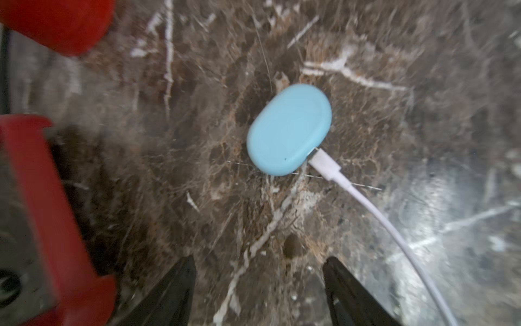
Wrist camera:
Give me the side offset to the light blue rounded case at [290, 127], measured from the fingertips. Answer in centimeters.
Close to 1.9 cm to the right.
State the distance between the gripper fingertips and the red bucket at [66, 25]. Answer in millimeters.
The fingertips are 238 mm from the red bucket at [66, 25].
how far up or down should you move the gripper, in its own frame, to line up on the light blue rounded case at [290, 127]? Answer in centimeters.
The up/down offset of the light blue rounded case at [290, 127] from the tool axis, in the gripper's frame, is 5.7 cm up.
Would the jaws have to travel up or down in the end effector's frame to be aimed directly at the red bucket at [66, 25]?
In the gripper's frame, pointing straight at the red bucket at [66, 25] requires the gripper to move up.
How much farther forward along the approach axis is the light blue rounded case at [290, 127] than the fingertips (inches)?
About 1.7 in.
